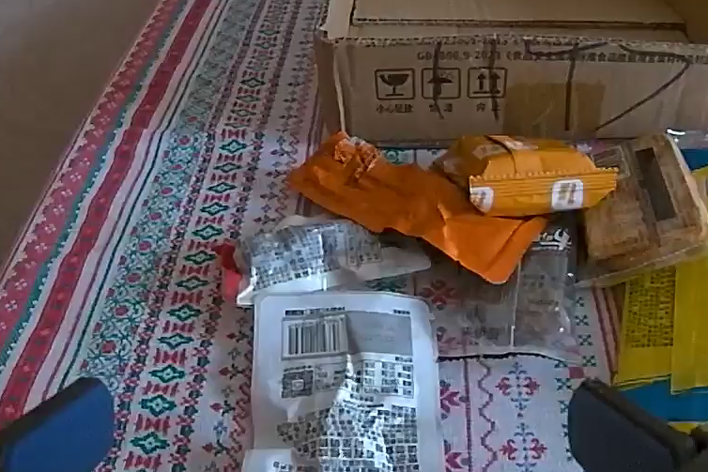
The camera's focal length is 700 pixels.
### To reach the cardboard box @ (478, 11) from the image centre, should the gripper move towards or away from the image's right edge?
Towards

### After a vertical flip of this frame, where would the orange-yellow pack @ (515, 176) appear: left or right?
Right

